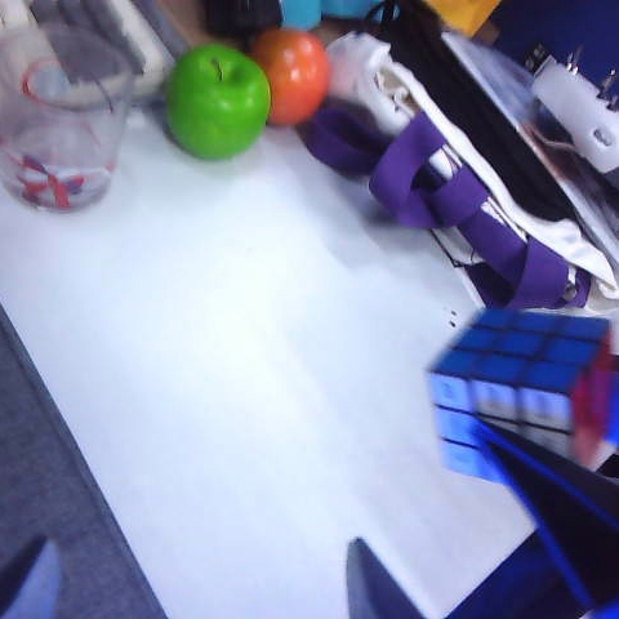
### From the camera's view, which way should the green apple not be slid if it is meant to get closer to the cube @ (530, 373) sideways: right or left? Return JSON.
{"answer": "left"}

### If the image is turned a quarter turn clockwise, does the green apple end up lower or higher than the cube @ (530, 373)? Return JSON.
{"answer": "higher"}

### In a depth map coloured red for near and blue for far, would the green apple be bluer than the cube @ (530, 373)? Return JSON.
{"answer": "yes"}

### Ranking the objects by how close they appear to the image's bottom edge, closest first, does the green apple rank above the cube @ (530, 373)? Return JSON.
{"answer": "no"}

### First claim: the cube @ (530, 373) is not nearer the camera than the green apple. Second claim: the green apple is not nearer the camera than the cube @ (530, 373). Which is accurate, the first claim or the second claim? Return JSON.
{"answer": "the second claim"}

